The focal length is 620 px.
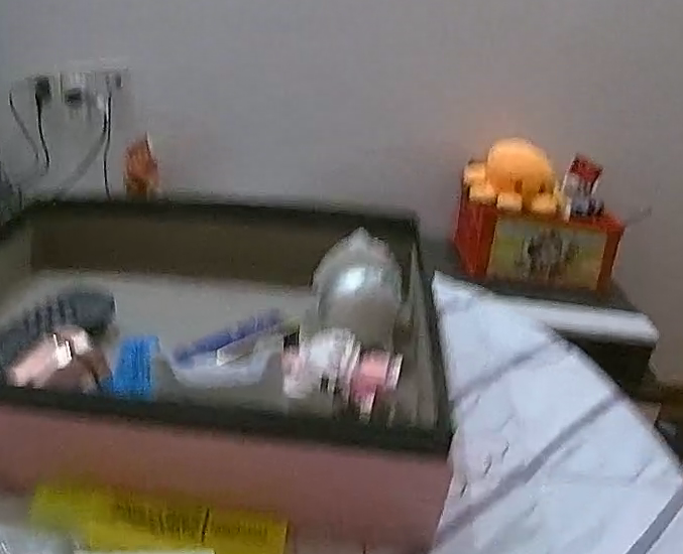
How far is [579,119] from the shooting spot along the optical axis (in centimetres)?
130.2

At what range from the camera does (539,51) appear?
1245 millimetres

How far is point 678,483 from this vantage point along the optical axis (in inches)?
10.44

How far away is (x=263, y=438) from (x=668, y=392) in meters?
1.690

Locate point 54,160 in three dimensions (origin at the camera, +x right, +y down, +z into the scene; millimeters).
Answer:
(-632, -287, 1297)

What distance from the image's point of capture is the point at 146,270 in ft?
1.366

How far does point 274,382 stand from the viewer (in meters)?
0.238

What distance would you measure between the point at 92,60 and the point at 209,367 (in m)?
1.208

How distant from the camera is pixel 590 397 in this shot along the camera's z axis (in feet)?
1.072

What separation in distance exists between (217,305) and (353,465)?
0.199 m

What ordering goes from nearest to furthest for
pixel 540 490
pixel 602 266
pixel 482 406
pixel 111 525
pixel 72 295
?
pixel 111 525 < pixel 540 490 < pixel 482 406 < pixel 72 295 < pixel 602 266

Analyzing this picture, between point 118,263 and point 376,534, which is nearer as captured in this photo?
point 376,534

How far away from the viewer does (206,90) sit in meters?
1.265

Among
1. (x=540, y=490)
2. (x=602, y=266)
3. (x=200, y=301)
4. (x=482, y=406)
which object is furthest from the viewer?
(x=602, y=266)

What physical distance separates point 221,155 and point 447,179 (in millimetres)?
491

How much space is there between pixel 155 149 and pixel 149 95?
124 mm

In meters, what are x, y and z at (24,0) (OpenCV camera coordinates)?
(-0.645, -0.645, 1.147)

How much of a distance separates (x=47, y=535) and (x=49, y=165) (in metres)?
1.285

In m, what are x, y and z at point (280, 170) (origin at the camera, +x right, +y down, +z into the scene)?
(-0.125, -0.233, 1.344)

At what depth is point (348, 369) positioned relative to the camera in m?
0.285

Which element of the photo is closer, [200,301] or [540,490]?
[540,490]

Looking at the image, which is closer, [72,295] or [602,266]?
[72,295]

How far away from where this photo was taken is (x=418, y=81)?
1272 millimetres
